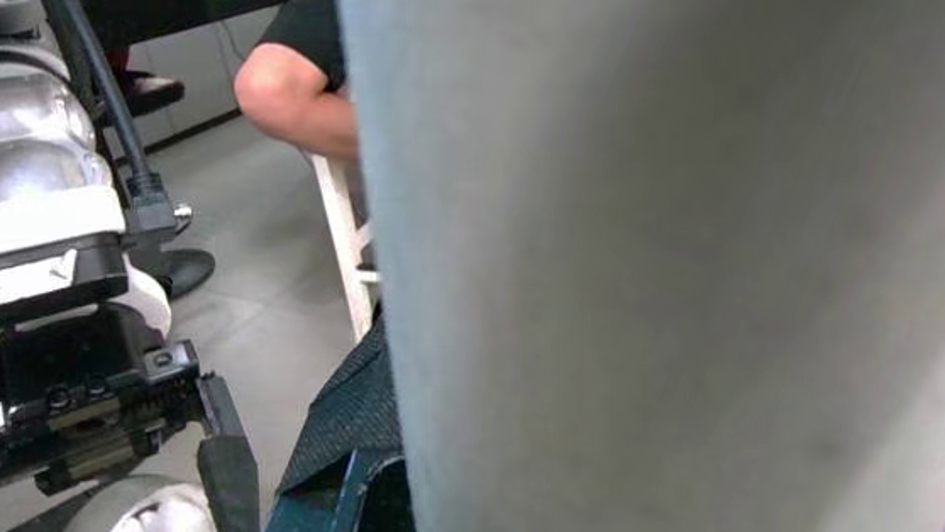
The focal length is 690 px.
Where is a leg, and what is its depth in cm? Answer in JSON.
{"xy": [281, 95], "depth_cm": 95.5}
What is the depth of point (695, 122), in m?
0.043
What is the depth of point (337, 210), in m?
1.132
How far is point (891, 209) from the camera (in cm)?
4.5
